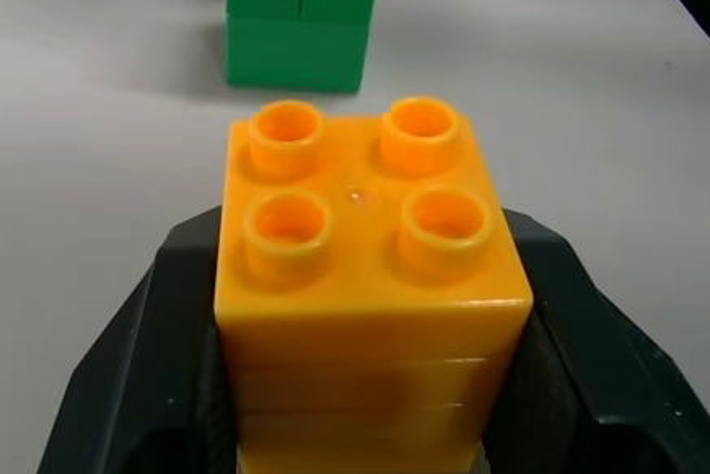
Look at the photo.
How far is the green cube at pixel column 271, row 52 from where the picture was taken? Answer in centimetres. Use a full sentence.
From the viewpoint of this photo, the green cube at pixel column 271, row 52 is 14.0 cm away.
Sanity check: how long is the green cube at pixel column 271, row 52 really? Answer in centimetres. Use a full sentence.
A ruler laid along the green cube at pixel column 271, row 52 would read about 3.0 cm.
